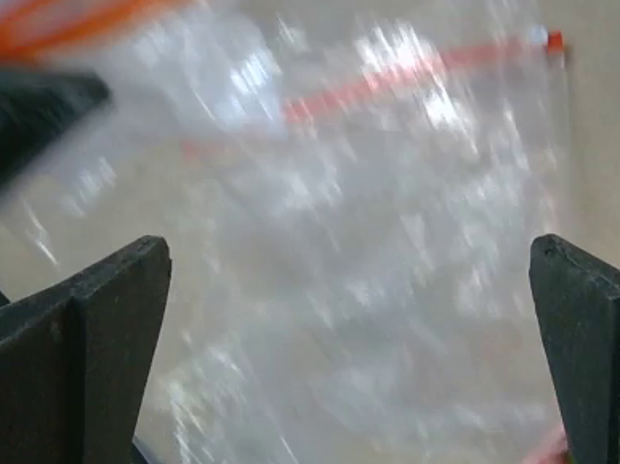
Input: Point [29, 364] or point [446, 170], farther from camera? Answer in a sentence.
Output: Comparing point [29, 364] with point [446, 170], the object at greater depth is point [446, 170].
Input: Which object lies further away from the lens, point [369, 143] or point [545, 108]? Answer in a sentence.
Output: Of point [369, 143] and point [545, 108], the more remote from the camera is point [369, 143].
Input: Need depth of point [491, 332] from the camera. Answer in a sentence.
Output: The depth of point [491, 332] is 359 millimeters.
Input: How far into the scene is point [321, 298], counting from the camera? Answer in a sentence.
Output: Point [321, 298] lies at roughly 421 millimeters from the camera.
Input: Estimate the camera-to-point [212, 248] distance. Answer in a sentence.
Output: Point [212, 248] lies at roughly 476 millimeters from the camera.
